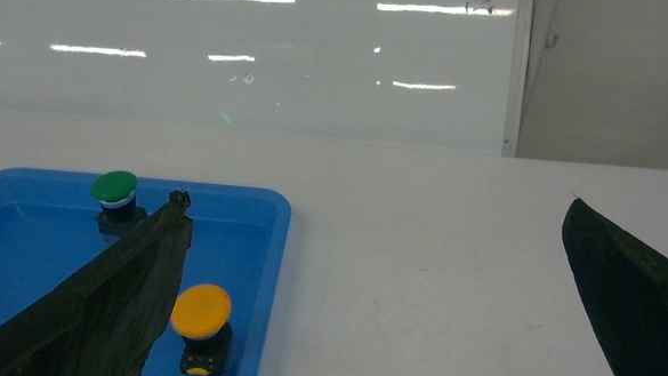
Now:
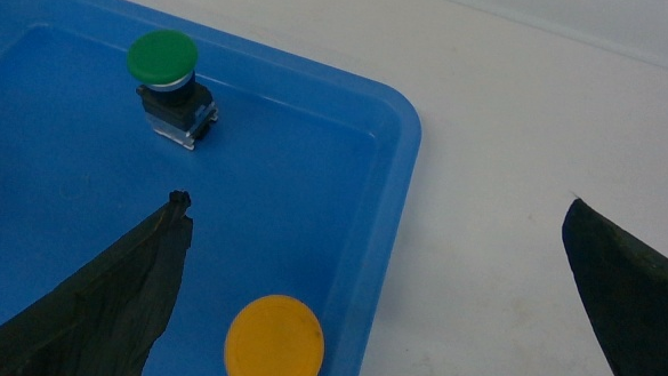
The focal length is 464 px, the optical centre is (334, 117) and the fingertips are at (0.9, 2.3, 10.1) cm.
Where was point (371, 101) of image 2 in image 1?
[255, 199]
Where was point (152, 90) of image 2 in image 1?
[107, 209]
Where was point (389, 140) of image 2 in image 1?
[270, 220]
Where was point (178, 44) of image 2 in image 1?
[123, 174]
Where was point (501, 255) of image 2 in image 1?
[360, 277]
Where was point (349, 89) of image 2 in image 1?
[240, 195]
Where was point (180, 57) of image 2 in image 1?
[126, 181]
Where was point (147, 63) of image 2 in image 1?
[104, 188]
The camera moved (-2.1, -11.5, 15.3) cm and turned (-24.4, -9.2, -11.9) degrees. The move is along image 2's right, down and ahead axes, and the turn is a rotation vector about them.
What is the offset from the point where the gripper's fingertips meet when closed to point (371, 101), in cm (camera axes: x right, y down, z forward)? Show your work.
In image 1: (255, 199)
Lens distortion: small
With the camera's turn undone = (255, 199) rotated by (24.4, 9.2, 11.9) degrees = (336, -11)
Disparity in y = -11 − 101 = -112 px
Pixels from centre = -11 − 117 = -128 px
Depth = (focal length × move down − pixels from centre × move ahead) ÷ disparity = (464 × (-11.5) − (-128) × 15.3) ÷ (-112) = (-5336 − (-1958.4)) ÷ (-112) = -3377.6 ÷ (-112) = 30.2 cm
Right of the camera = (x − centre x) × depth ÷ focal length = (371 − 334) × 30.2 ÷ 464 = 2.4 cm
Down from the camera = (y − centre y) × depth ÷ focal length = (101 − 117) × 30.2 ÷ 464 = -1.0 cm
From the fingertips = (right, down, depth) − fingertips = (2.4, -1.0, 30.2) − (0.9, 2.3, 10.1) = (1.5, -3.3, 20.1) cm
Is that point where the fingertips would close? no
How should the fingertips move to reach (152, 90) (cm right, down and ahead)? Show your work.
In image 1: (107, 209)
Lens distortion: small
With the camera's turn undone = (107, 209) rotated by (24.4, 9.2, 11.9) degrees = (196, -30)
Disparity in y = -30 − 90 = -120 px
Pixels from centre = -30 − 117 = -147 px
Depth = (focal length × move down − pixels from centre × move ahead) ÷ disparity = (464 × (-11.5) − (-147) × 15.3) ÷ (-120) = (-5336 − (-2249.1)) ÷ (-120) = -3086.9 ÷ (-120) = 25.7 cm
Right of the camera = (x − centre x) × depth ÷ focal length = (152 − 334) × 25.7 ÷ 464 = -10.1 cm
Down from the camera = (y − centre y) × depth ÷ focal length = (90 − 117) × 25.7 ÷ 464 = -1.5 cm
From the fingertips = (right, down, depth) − fingertips = (-10.1, -1.5, 25.7) − (0.9, 2.3, 10.1) = (-11.0, -3.8, 15.6) cm
Is that point where the fingertips would close? no
